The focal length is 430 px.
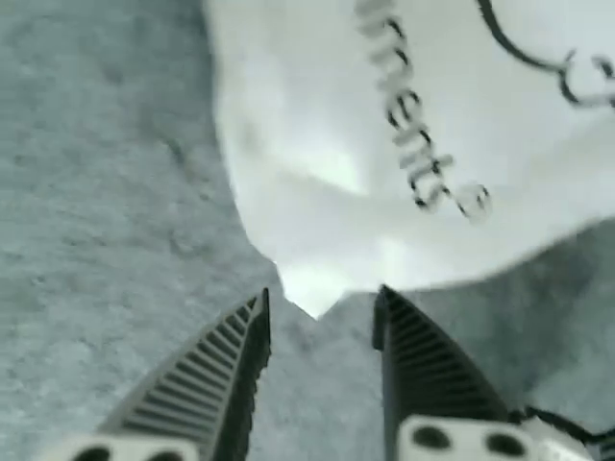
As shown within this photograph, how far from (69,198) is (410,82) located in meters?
0.124

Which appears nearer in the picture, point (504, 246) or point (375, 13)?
point (375, 13)

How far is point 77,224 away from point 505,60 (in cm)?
15.9

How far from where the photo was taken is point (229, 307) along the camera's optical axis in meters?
0.182

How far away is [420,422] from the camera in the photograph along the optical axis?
0.077 meters

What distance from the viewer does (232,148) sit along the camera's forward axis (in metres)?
0.150

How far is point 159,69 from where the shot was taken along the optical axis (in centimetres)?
13.6

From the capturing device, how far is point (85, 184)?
0.495 feet

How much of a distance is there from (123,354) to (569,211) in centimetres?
19.6

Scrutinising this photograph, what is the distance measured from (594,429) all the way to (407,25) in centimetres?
26.2

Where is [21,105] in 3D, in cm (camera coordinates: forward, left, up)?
(13.6, 8.9, 4.0)

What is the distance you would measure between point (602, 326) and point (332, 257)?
5.73 inches

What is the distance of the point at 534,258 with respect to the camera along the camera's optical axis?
18.6 centimetres

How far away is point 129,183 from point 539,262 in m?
0.169

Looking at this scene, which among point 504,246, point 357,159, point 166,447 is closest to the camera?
point 166,447

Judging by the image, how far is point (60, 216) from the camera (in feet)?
0.510

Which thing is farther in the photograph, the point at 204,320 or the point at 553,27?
the point at 204,320

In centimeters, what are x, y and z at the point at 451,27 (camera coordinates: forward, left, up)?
(13.7, -4.6, 6.5)

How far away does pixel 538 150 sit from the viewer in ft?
0.531

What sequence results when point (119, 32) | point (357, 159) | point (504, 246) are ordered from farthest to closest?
point (504, 246), point (357, 159), point (119, 32)

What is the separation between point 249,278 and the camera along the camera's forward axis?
17.6cm

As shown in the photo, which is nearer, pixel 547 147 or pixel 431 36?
pixel 431 36

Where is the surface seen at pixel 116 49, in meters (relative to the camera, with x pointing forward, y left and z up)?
(0.132, 0.057, 0.055)
